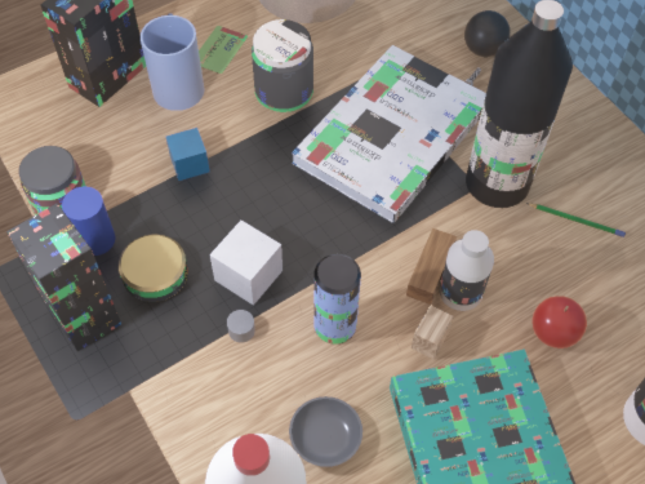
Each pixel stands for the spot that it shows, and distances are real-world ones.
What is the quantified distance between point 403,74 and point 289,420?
21.47 inches

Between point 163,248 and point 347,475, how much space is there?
0.367m

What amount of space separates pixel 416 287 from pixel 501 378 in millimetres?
155

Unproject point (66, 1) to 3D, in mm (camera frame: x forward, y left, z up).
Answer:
(1193, 340, 318)

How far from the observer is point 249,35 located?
138.6 centimetres

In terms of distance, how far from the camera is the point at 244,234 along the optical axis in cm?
111.7

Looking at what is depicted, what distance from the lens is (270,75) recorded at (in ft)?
4.060

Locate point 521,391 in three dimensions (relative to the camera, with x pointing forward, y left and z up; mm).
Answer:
(1038, -230, -173)

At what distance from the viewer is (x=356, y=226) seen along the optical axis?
1.200 m

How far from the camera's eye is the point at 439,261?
1138mm

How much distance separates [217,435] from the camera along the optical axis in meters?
1.042

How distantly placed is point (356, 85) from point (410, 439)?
1.765ft

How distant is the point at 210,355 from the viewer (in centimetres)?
109.7

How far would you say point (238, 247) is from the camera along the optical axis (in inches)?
43.59

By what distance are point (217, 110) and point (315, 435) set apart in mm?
515

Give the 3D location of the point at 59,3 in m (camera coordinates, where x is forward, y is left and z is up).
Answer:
(1.191, 0.348, 0.316)

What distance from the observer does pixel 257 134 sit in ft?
4.207

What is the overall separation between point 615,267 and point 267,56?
21.13 inches
